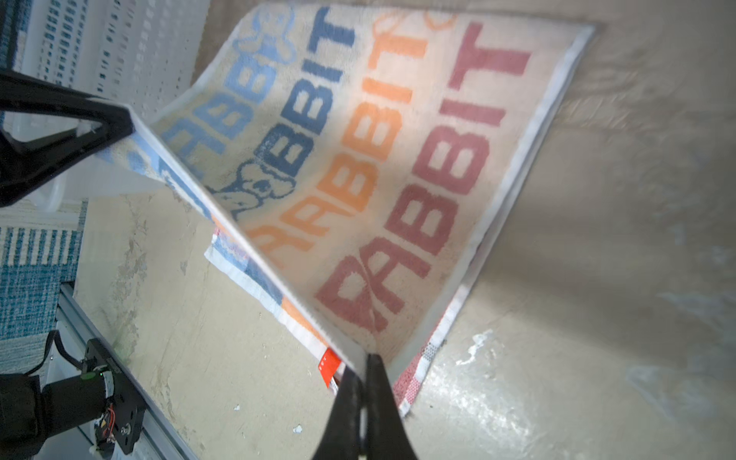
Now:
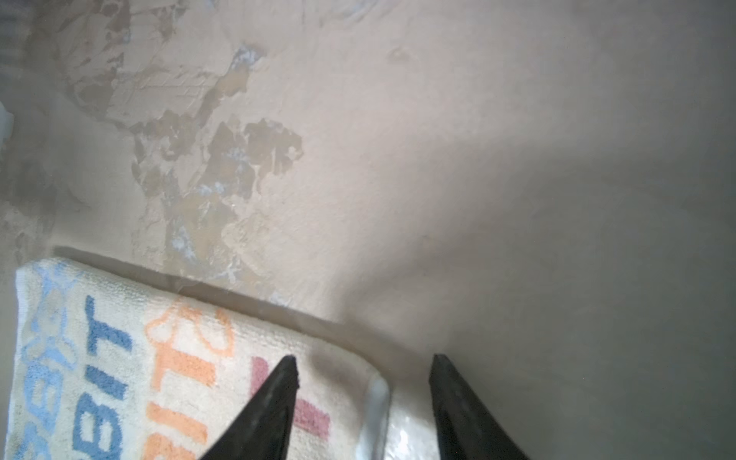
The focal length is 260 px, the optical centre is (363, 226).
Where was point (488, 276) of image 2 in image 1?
out of view
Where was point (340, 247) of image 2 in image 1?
out of view
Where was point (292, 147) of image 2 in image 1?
out of view
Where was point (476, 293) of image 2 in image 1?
out of view
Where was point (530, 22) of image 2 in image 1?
out of view
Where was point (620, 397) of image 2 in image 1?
out of view
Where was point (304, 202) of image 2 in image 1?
out of view
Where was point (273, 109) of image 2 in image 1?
out of view
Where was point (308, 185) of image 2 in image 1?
out of view
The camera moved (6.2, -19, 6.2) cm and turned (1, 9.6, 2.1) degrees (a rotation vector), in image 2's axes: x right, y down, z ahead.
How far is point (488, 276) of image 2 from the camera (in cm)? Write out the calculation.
Match in image 1: out of view, so can't triangulate
Depth by eye ≈ 9.5 cm
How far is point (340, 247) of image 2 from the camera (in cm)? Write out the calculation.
Match in image 1: out of view, so can't triangulate
Depth by eye ≈ 11.5 cm
